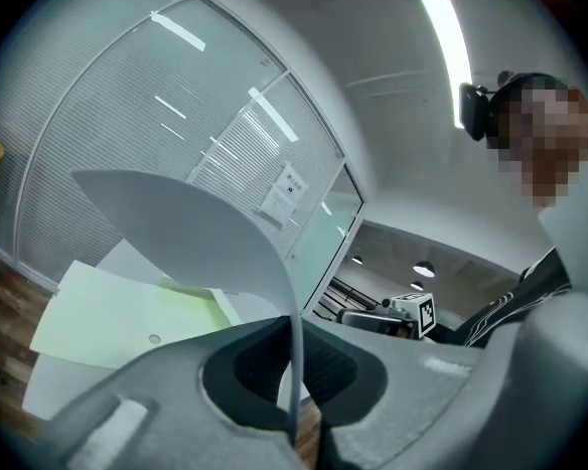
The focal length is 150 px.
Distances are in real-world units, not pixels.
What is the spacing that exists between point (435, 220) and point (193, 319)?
2636 mm

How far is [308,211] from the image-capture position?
4.977 feet

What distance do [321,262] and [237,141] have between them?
1.68m

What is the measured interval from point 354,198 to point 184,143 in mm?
2077

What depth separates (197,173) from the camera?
32.53 inches

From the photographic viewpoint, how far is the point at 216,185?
3.080 ft

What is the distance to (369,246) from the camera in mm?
5126

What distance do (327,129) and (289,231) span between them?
3.681 ft

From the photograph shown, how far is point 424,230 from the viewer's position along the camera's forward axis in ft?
5.57

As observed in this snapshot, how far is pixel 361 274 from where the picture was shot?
18.580ft

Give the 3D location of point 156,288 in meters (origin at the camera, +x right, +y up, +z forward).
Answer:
(-0.459, -0.173, 0.387)

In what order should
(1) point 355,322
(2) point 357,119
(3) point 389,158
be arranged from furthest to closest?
(3) point 389,158 > (2) point 357,119 > (1) point 355,322

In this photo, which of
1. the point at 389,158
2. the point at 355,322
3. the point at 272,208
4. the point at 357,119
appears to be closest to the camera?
the point at 355,322

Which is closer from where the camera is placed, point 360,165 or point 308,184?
point 308,184

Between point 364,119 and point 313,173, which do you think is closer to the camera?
point 313,173

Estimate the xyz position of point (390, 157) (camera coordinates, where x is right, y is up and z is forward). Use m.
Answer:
(1.728, 1.422, 2.330)

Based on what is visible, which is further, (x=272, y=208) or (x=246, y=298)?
(x=272, y=208)

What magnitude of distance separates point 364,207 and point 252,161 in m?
1.86

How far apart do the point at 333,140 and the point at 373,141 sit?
0.95m

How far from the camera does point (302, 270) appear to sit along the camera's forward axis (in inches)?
70.96

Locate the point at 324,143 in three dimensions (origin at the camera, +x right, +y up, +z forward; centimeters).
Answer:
(31.0, 93.7, 141.1)

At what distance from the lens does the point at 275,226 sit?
4.337 ft

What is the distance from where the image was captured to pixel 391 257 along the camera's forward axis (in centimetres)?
471.1
